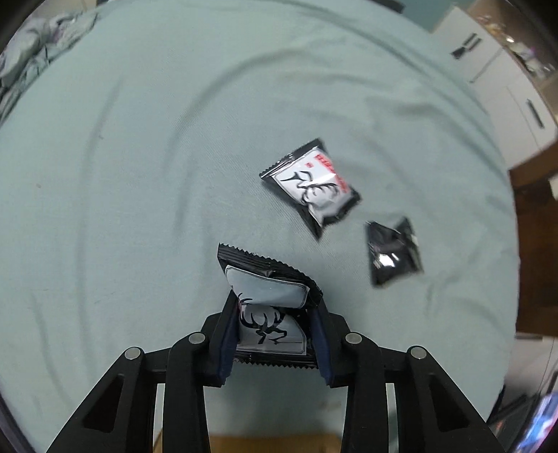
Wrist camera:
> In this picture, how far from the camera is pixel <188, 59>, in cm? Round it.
Roughly 19 centimetres.
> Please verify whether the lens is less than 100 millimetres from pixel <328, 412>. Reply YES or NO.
NO
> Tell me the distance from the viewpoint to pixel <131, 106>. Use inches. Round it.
Roughly 7 inches.
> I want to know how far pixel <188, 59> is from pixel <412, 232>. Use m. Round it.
That's roughly 0.31 metres.
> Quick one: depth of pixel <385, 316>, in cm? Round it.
Approximately 17 centimetres.
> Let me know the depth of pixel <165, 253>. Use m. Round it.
It's about 0.15 metres away.
